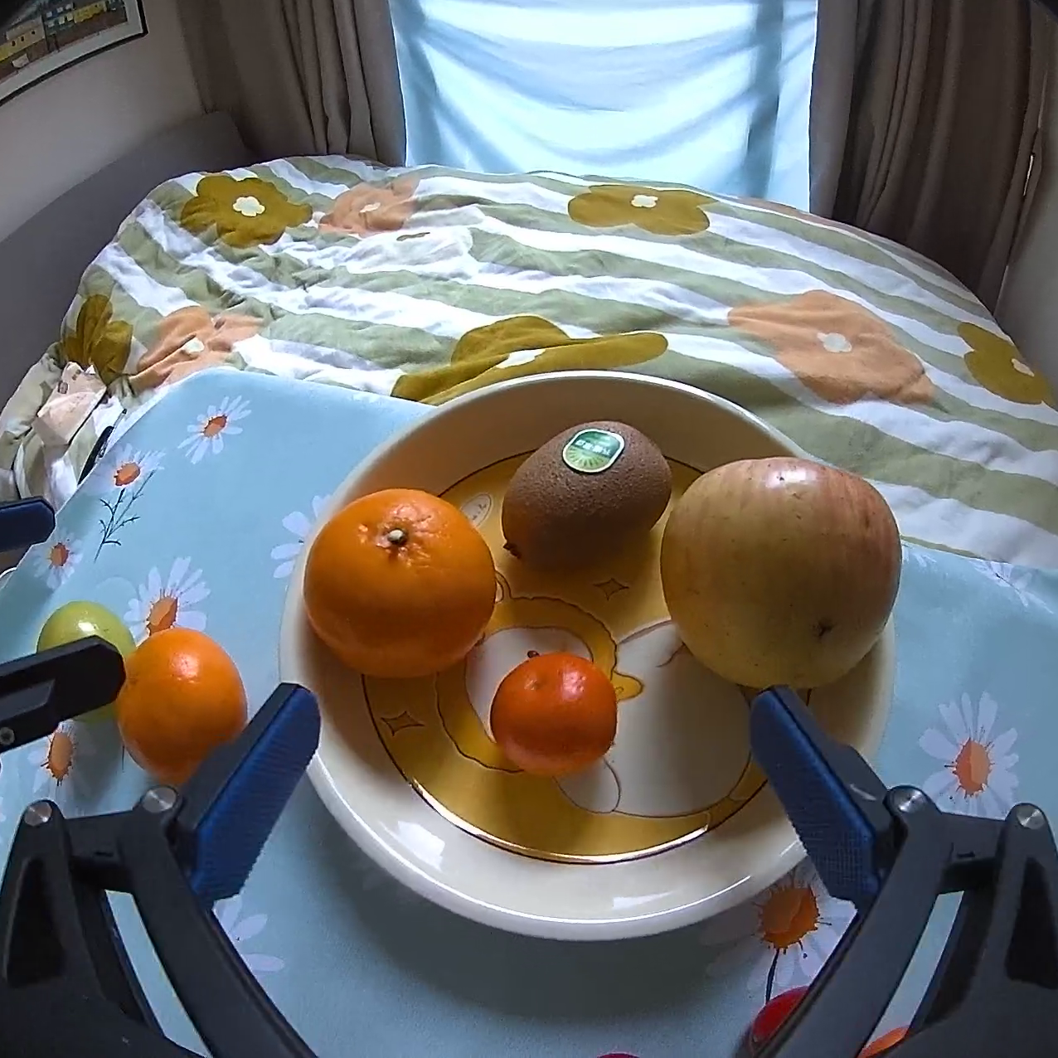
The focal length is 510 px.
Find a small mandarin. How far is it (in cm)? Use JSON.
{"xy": [555, 711], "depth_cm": 12.8}
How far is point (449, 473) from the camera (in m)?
0.204
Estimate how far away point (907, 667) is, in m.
0.156
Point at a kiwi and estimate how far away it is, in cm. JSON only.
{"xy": [584, 493], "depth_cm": 16.1}
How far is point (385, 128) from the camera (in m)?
1.030
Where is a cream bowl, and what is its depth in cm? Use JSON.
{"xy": [612, 900], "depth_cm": 10.8}
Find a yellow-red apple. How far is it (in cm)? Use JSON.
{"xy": [779, 570], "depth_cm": 10.9}
